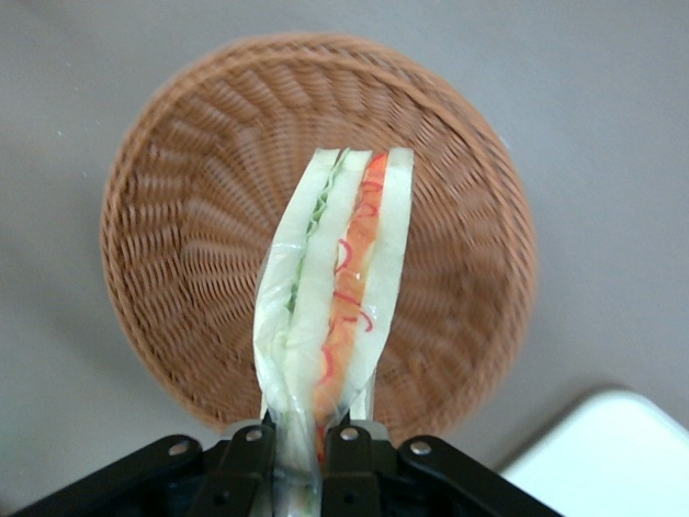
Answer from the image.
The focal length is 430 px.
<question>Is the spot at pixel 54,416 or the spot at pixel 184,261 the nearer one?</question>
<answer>spot at pixel 184,261</answer>
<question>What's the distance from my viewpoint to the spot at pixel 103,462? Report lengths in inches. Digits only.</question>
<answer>16.6</answer>
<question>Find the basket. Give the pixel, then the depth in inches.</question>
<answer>202,238, 13.0 in</answer>
